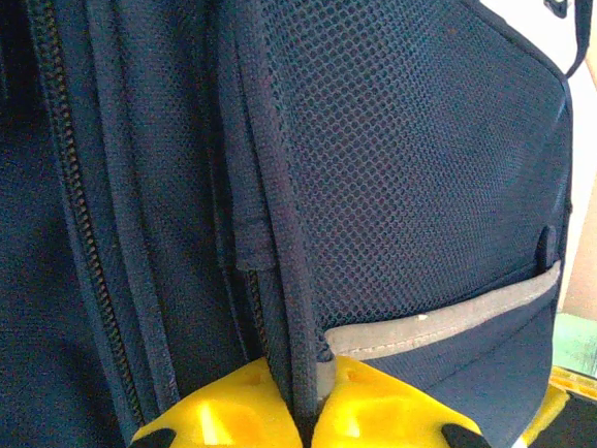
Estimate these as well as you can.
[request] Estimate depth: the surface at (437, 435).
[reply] 6.0 cm
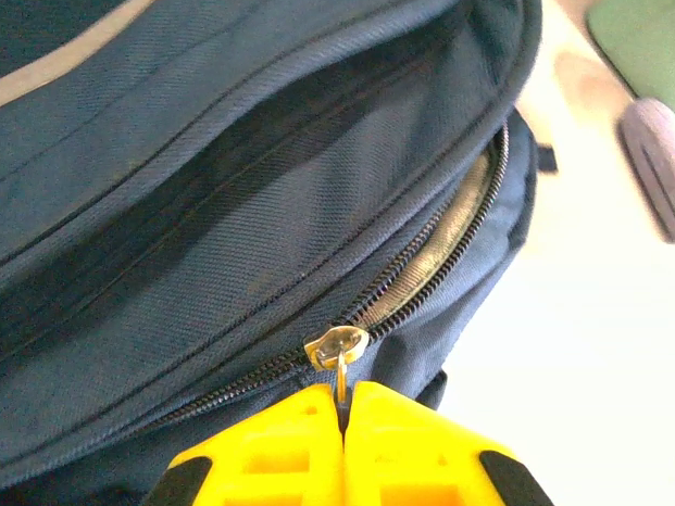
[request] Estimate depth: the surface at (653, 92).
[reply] 40.5 cm
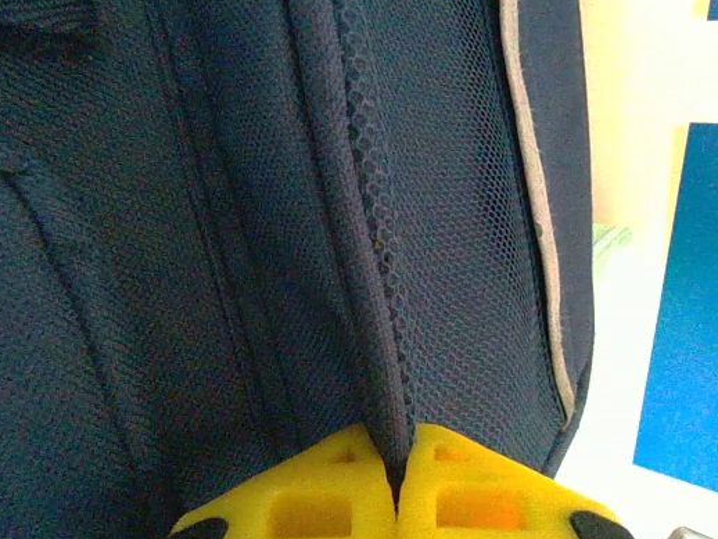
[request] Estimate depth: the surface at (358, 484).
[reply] 7.2 cm
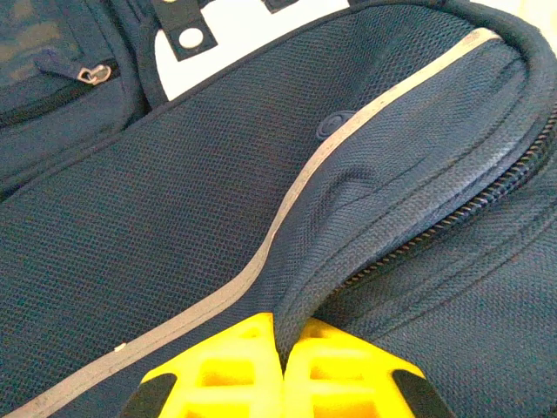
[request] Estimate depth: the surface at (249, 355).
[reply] 7.1 cm
